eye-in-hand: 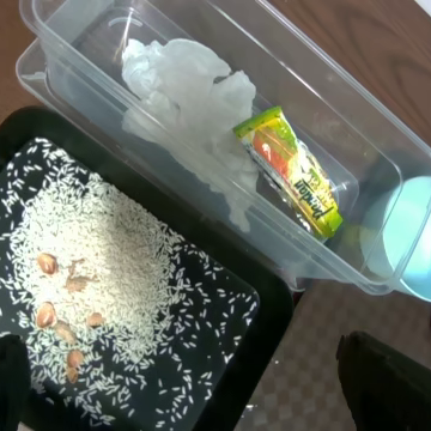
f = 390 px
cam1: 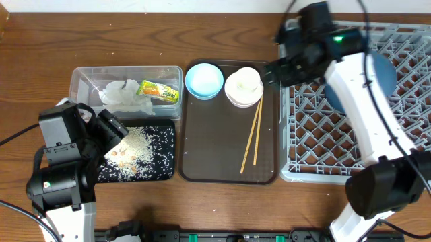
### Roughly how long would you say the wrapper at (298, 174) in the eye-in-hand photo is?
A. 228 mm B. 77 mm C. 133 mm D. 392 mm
C

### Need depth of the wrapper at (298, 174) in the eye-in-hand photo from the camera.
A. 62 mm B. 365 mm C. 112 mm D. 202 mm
B

